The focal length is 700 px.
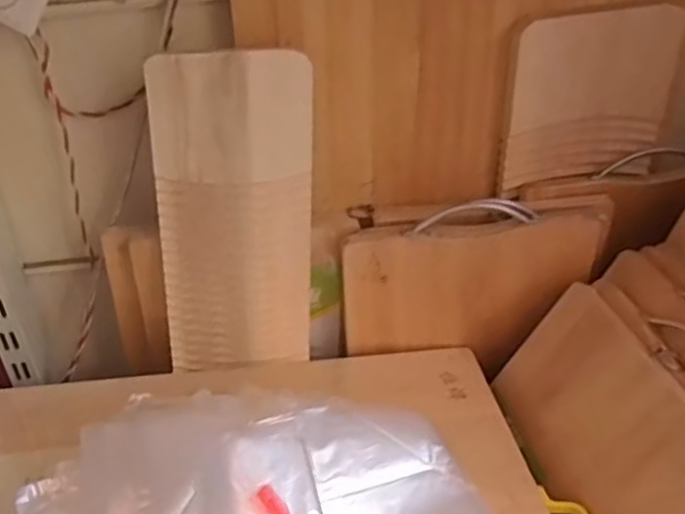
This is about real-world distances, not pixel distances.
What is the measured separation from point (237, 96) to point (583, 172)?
39.6 centimetres

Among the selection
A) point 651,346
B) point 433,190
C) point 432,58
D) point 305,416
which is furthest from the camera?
point 433,190

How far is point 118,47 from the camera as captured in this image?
705 millimetres

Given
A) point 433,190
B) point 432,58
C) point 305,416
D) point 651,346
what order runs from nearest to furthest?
point 305,416 → point 651,346 → point 432,58 → point 433,190

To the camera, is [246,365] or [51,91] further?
[246,365]

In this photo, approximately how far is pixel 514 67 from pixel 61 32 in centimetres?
45.3

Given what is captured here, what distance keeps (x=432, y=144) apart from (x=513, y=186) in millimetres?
102

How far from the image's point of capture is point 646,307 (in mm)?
692

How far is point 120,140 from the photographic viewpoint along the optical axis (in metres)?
0.757

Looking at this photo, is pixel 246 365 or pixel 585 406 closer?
pixel 585 406

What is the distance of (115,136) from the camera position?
0.753m

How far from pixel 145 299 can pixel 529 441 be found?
440 mm

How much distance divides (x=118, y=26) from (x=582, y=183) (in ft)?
1.679

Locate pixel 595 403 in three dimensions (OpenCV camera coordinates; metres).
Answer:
(0.232, 0.139, 0.678)

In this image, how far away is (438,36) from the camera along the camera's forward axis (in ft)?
2.379

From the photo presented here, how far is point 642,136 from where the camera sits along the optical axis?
810mm

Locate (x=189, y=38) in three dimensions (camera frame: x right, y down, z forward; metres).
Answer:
(-0.157, -0.219, 0.707)

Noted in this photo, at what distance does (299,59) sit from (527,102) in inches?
9.96

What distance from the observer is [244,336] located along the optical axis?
76.0cm

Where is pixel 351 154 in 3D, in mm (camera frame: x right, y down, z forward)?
(6, -110, 779)

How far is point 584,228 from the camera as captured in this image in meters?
0.741

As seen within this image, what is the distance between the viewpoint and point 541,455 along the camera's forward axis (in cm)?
70.3

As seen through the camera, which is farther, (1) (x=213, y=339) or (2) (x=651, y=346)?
(1) (x=213, y=339)
